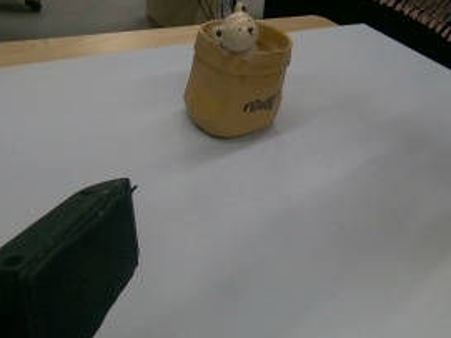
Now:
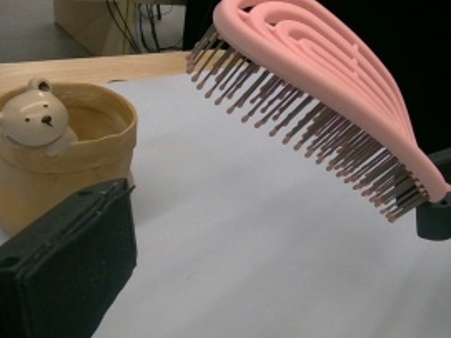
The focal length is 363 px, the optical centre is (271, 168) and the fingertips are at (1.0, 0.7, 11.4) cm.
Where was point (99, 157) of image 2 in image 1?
[270, 66]
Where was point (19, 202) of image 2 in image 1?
[212, 103]
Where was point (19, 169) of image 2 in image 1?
[221, 72]
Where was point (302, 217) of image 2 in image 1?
[416, 129]
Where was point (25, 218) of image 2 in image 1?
[218, 116]
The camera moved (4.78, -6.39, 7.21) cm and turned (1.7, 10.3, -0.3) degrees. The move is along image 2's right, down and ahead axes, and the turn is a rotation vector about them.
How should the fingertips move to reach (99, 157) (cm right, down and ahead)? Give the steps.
Match in image 1: (270, 66)
Lens distortion: small
With the camera's turn undone = (270, 66) rotated by (-1.7, -10.3, 0.3) degrees = (205, 76)
Disparity in x = 205 - 99 = 106 px
Pixels from centre = 205 - 271 = -66 px
Depth = (focal length · move right - pixels from centre · move ahead) / disparity = (363 · 4.78 - (-66) · 7.21) / 106 = (1735.14 - (-475.86)) / 106 = 2211 / 106 = 20.9 cm
Right of the camera = (x - centre x) · depth / focal length = (99 - 271) · 20.9 / 363 = -9.9 cm
Down from the camera = (y - centre y) · depth / focal length = (157 - 168) · 20.9 / 363 = -0.6 cm
Offset = (right, down, depth) - fingertips = (-9.9, -0.6, 20.9) - (1.0, 0.7, 11.4) = (-10.9, -1.3, 9.5) cm
Between the fingers? no
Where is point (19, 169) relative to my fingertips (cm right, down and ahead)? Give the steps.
Match in image 1: (221, 72)
Lens distortion: small
With the camera's turn undone = (221, 72) rotated by (-1.7, -10.3, 0.3) degrees = (153, 79)
Disparity in x = 153 - 19 = 134 px
Pixels from centre = 153 - 271 = -118 px
Depth = (focal length · move right - pixels from centre · move ahead) / disparity = (363 · 4.78 - (-118) · 7.21) / 134 = (1735.14 - (-850.78)) / 134 = 2585.92 / 134 = 19.3 cm
Right of the camera ≈ -13.6 cm
Down from the camera ≈ 0.0 cm
Offset = (right, down, depth) - fingertips = (-13.6, 0.0, 19.3) - (1.0, 0.7, 11.4) = (-14.6, -0.7, 7.9) cm
Between the fingers? no
